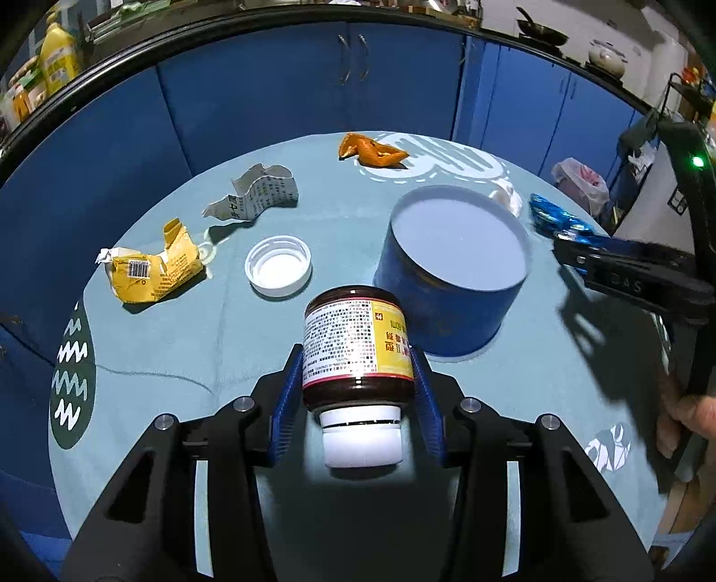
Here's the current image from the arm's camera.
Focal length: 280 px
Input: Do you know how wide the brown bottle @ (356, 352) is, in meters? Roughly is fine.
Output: 0.04 m
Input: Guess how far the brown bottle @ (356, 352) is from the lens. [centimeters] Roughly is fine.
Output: 9 cm
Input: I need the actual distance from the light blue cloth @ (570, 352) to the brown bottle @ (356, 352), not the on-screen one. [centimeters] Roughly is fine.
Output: 14 cm
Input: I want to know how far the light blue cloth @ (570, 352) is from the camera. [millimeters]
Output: 133 mm
